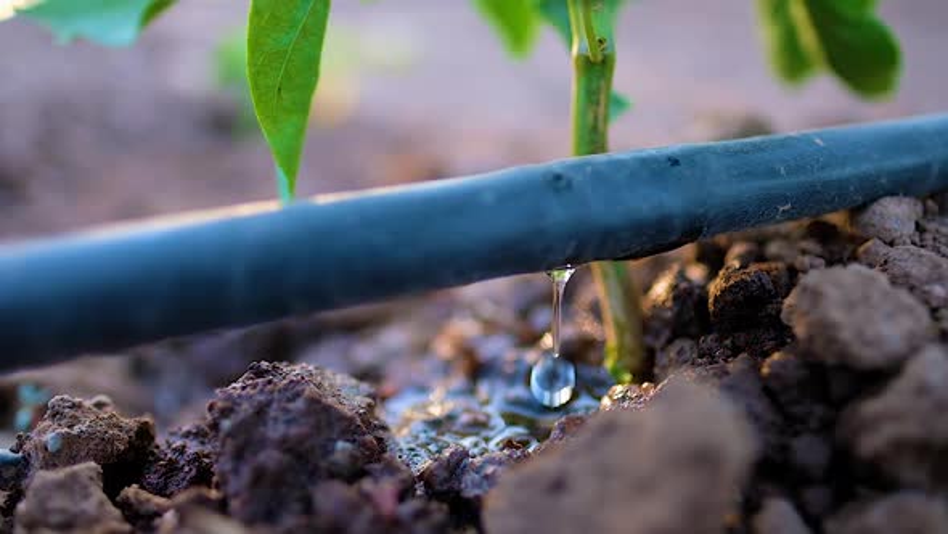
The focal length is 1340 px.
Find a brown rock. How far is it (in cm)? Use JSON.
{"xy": [291, 438], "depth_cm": 15.7}
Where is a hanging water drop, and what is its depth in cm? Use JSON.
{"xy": [550, 362], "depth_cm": 20.9}
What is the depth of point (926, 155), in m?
0.182
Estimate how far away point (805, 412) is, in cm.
15.5
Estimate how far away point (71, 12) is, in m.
0.185
